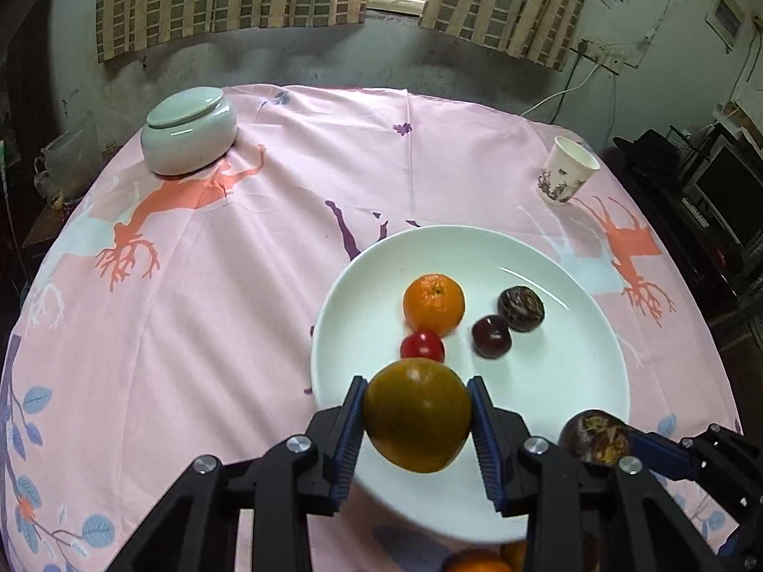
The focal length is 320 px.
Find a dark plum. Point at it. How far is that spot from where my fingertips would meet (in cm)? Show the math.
Where the fingertips would meet: pixel (415, 385), depth ≈ 13.1 cm
Dark plum: pixel (491, 336), depth ≈ 23.7 cm
Forward = object depth - fingertip depth = 23.7 - 13.1 = 10.6 cm
Right of the fingertips ≈ 5.7 cm
Down from the fingertips ≈ -0.9 cm
Total distance = √(forward² + right² + down²) = √(10.6² + 5.7² + (-0.9)²) = 12.1 cm
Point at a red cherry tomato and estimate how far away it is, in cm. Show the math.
Location: (423, 346)
Edges: (401, 343), (444, 348)
Span in the image = √((444 - 401)² + (348 - 343)²) = 43 px
Real span ≈ 2.9 cm
Distance = focal length × real span / span in the image = 320 × 2.9 / 43 = 21.6 cm
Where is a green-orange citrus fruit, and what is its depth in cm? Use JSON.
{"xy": [416, 415], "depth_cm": 9.8}
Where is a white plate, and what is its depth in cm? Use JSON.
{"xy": [568, 382], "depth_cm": 25.1}
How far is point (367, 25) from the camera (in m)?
0.689
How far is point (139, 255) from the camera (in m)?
0.230
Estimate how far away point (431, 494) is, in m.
0.179
